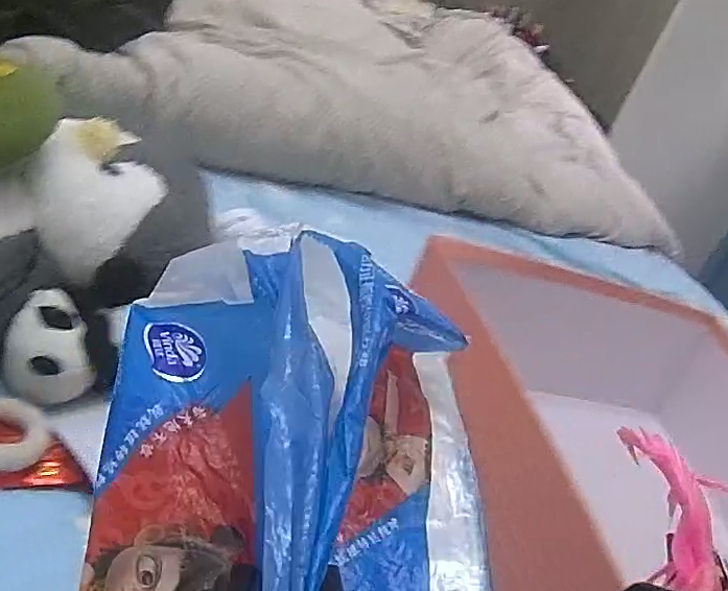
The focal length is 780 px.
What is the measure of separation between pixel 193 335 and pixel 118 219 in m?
0.327

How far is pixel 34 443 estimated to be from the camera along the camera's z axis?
0.377 meters

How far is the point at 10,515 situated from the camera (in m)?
0.352

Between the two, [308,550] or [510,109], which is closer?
[308,550]

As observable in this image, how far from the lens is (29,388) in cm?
39.8

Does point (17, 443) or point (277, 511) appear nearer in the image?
point (277, 511)

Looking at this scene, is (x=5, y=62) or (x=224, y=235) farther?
(x=224, y=235)

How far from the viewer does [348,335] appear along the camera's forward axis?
157 millimetres

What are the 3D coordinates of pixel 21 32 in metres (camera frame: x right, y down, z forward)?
(-0.297, -0.244, 0.628)

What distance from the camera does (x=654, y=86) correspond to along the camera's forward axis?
198.2 centimetres

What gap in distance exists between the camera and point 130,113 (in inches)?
26.07

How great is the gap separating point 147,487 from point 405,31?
129.7cm

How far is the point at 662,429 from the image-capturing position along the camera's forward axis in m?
0.683

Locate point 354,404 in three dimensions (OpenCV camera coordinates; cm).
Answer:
(-0.2, 2.0, 14.6)

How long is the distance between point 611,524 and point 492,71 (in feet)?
2.970

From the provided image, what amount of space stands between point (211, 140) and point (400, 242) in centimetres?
20.4

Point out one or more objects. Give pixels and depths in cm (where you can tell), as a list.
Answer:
- grey duvet (393, 92): 83.4 cm
- small panda plush (53, 353): 39.5 cm
- box (549, 416)
- tissue pack (247, 468)

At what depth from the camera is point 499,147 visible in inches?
37.13
